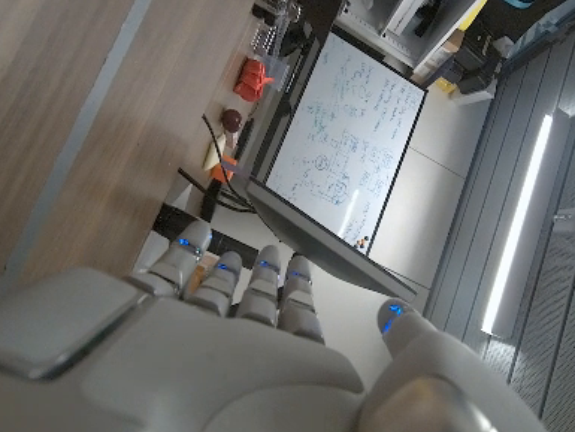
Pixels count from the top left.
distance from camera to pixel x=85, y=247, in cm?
31.8 cm

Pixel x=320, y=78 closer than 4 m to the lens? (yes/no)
Yes

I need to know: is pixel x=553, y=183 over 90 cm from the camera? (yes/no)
Yes

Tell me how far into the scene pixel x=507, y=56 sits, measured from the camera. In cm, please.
215.9 cm

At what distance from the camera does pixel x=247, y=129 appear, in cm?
187.4 cm

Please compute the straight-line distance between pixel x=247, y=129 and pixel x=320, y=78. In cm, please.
58.9 cm

